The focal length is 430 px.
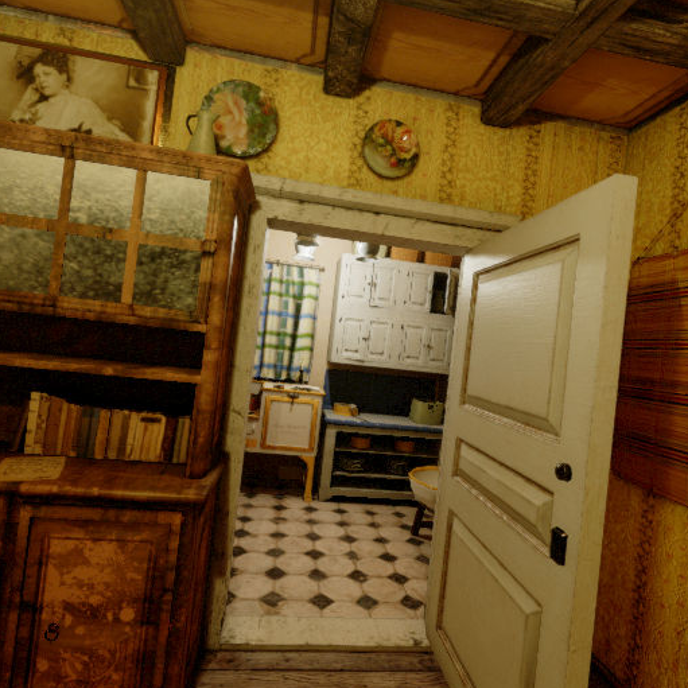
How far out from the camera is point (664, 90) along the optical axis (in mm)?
2040

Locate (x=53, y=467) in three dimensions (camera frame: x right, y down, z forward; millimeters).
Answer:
(-1087, 463, 1639)

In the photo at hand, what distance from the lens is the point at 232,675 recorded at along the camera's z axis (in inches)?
77.6

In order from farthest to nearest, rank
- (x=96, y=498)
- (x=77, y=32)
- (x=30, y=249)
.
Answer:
1. (x=77, y=32)
2. (x=30, y=249)
3. (x=96, y=498)

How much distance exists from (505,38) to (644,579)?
2.53 metres

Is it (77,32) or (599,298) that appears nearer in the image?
(599,298)

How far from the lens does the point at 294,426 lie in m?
4.16

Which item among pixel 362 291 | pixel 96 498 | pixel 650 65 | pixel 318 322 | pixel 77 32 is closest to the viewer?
pixel 96 498

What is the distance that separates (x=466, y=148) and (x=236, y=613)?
2826 mm

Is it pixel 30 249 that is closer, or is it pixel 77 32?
pixel 30 249

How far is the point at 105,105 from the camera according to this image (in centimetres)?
205

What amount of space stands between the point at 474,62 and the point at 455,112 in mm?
285

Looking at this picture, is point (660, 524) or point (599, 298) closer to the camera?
point (599, 298)

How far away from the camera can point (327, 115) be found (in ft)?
7.19

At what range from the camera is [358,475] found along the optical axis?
4279 millimetres

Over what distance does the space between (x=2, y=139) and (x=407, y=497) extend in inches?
158

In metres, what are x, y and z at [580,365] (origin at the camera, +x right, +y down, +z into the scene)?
(0.73, 0.07, 1.32)

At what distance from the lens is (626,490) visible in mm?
2159

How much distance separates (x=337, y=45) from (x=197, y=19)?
676 millimetres

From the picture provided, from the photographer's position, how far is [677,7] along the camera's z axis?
157 centimetres

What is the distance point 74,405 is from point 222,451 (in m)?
0.66

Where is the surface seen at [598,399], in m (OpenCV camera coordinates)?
(0.75, 0.16, 1.25)

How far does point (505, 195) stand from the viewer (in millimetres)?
2311
